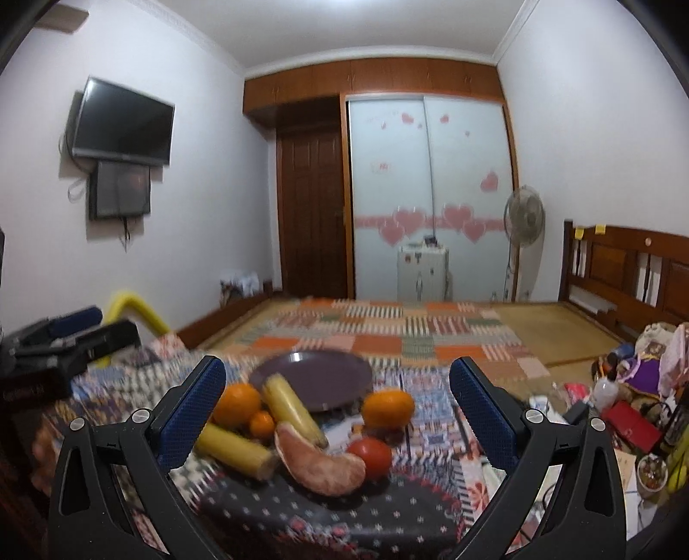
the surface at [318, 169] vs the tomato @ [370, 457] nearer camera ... tomato @ [370, 457]
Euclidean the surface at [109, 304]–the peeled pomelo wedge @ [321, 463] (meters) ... 1.42
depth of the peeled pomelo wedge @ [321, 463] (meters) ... 0.20
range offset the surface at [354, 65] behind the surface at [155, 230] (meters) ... 0.52
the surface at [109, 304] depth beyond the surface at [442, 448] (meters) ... 0.76
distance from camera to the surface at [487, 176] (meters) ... 1.90
